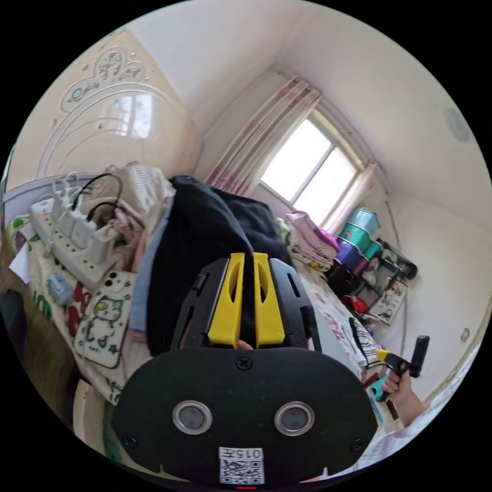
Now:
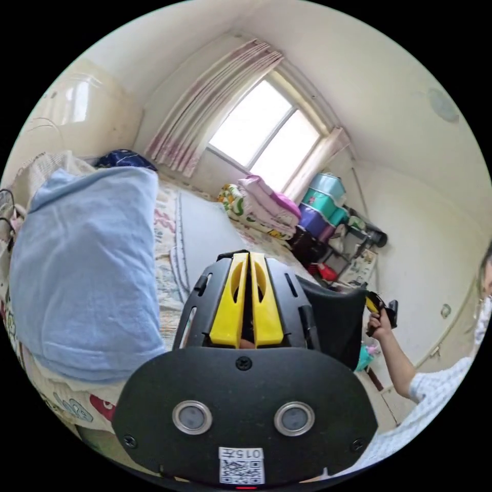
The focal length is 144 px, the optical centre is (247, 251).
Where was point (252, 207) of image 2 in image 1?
[298, 240]
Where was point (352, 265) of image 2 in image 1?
[383, 297]
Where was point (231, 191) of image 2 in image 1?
[279, 224]
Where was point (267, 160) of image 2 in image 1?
[309, 195]
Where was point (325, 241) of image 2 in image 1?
[358, 274]
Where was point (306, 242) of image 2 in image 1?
[341, 274]
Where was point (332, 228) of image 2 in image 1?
[366, 261]
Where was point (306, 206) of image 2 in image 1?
[343, 240]
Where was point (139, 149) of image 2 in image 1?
[199, 178]
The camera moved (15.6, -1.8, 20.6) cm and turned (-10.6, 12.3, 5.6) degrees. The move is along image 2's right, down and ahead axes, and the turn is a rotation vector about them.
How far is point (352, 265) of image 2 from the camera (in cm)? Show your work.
Same point in image 1: (383, 297)
Lens distortion: too large to triangulate
Estimated depth ~ 181.0 cm
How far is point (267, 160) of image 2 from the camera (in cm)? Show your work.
Same point in image 1: (309, 195)
Lens distortion: too large to triangulate
Estimated depth ~ 200.8 cm
